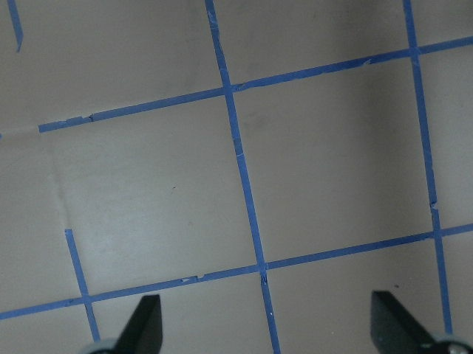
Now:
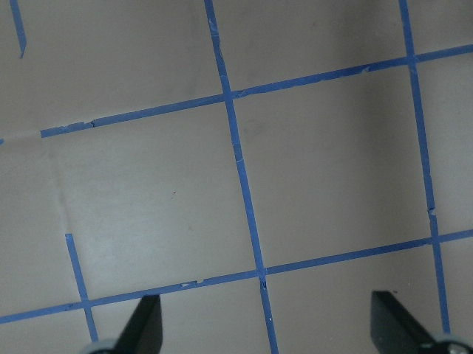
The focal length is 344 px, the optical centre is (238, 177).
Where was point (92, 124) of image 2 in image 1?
[91, 118]
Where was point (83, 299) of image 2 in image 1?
[83, 294]
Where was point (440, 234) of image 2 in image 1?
[442, 228]
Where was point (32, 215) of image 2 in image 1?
[31, 211]
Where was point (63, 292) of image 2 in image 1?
[64, 288]
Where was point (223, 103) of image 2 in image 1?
[223, 97]
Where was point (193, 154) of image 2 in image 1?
[193, 148]
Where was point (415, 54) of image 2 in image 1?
[418, 46]
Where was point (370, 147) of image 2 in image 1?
[372, 140]
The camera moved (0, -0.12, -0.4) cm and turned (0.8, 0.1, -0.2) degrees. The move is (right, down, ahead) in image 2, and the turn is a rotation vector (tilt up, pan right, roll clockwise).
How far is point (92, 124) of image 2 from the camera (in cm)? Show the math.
In image 1: (91, 118)
Lens distortion: small
With the camera's turn undone = (91, 118) rotated by (-0.8, -0.1, 0.2) degrees = (91, 122)
Parallax in y = 122 − 124 = -2 px, too small to triangulate
Estimated depth ≈ 45.0 cm
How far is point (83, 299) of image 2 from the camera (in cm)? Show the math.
In image 1: (83, 294)
Lens distortion: small
With the camera's turn undone = (83, 294) rotated by (-0.8, -0.1, 0.2) degrees = (81, 299)
Parallax in x = 81 − 83 = -2 px, too small to triangulate
Estimated depth ≈ 47.5 cm
